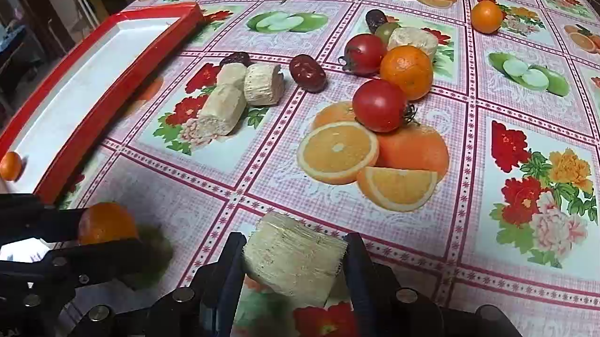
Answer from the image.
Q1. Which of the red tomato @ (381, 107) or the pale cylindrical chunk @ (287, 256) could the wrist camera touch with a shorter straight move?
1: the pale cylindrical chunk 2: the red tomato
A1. 1: the pale cylindrical chunk

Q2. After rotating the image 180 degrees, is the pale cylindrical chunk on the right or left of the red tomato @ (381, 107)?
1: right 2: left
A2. 1: right

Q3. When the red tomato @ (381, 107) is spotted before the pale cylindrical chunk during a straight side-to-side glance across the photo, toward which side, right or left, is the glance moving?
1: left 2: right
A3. 1: left

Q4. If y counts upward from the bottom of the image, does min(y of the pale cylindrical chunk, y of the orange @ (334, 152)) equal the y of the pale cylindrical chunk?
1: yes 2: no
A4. 1: yes

